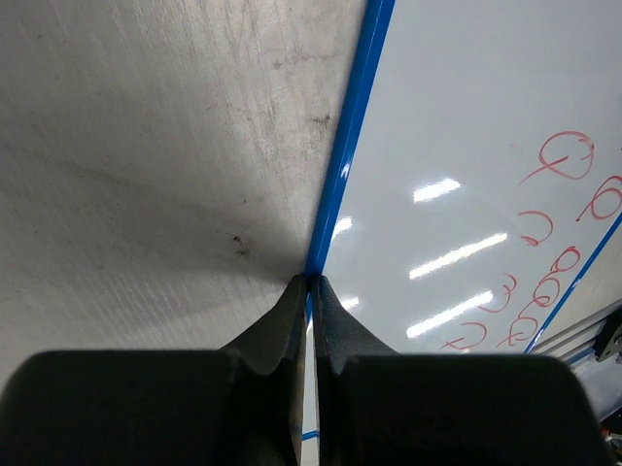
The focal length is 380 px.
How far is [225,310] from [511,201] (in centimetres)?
14.0

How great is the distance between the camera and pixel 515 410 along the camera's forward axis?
31mm

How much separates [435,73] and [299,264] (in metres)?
0.082

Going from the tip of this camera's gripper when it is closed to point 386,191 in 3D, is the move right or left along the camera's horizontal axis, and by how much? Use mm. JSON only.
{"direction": "right", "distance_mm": 32}

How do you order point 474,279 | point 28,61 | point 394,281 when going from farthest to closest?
1. point 474,279
2. point 394,281
3. point 28,61

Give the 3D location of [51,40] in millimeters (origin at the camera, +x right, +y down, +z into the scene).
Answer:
(-54, -44, 83)

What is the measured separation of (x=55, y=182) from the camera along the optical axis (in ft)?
0.328

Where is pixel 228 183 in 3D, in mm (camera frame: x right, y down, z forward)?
(-23, -18, 120)

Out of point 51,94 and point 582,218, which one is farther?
point 582,218

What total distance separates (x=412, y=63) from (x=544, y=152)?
0.300ft

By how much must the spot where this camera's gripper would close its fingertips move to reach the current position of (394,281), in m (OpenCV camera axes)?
(0.043, 0.000, 0.029)

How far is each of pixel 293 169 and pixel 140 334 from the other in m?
0.081

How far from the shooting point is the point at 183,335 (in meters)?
0.149

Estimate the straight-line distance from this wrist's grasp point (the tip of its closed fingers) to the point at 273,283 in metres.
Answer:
0.011

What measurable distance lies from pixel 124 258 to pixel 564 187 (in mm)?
203

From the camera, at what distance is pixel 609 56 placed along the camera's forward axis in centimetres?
14.8

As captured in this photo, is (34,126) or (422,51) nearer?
(34,126)

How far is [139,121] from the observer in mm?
99

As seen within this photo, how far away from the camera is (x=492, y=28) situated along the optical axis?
0.392 ft

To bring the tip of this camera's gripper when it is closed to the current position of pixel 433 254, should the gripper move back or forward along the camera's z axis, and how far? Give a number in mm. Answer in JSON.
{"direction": "forward", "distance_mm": 29}

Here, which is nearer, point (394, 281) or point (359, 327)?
point (359, 327)

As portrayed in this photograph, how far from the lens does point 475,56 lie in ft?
0.406

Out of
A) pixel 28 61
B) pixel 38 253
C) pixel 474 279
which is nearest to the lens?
pixel 28 61

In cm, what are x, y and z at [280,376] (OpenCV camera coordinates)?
(-0.3, 1.5, 4.2)

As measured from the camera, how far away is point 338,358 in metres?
0.073

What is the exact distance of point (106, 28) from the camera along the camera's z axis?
85mm

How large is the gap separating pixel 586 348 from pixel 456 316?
0.232 metres
